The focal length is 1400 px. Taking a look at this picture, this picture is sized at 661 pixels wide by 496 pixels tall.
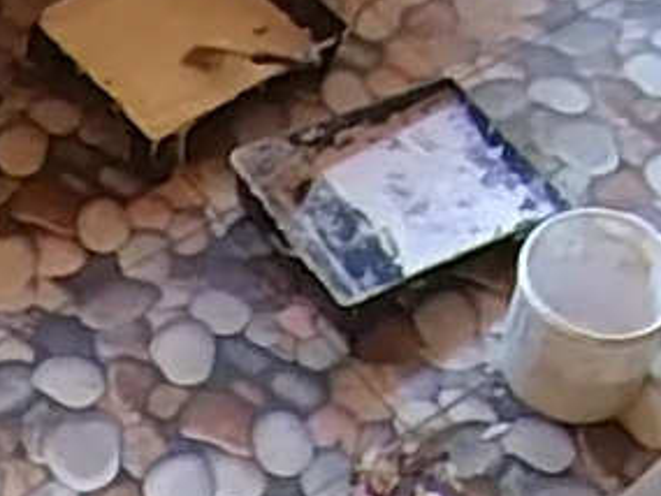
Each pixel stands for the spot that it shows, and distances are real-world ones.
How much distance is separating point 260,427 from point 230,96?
1.700ft

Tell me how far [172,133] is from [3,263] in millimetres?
292

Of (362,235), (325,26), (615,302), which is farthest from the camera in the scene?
(325,26)

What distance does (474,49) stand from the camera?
2.100 meters

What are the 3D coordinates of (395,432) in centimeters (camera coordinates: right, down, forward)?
(7.9, 22.3, 168.4)

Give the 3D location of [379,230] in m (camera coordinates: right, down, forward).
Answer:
(0.064, -0.022, 1.847)

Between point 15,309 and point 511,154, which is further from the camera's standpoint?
point 511,154

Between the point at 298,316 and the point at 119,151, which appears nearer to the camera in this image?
the point at 298,316

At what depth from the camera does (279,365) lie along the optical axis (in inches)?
68.73

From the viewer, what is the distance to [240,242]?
72.35 inches

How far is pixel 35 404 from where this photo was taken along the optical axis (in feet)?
5.537

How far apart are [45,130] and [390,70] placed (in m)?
0.504

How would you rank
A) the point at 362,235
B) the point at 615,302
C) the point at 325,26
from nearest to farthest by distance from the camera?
the point at 615,302 < the point at 362,235 < the point at 325,26

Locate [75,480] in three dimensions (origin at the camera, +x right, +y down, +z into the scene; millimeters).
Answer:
(-300, 273, 1617)

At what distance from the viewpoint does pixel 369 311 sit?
178.1 cm

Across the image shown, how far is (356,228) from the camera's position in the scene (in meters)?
1.848

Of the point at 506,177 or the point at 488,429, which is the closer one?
the point at 488,429

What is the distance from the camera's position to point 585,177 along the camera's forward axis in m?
1.969

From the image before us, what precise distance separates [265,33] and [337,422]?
2.025 ft

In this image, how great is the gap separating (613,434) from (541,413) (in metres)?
0.098

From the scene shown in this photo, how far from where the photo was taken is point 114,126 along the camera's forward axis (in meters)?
1.951

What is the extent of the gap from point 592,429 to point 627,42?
693 millimetres

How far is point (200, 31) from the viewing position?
203.3cm
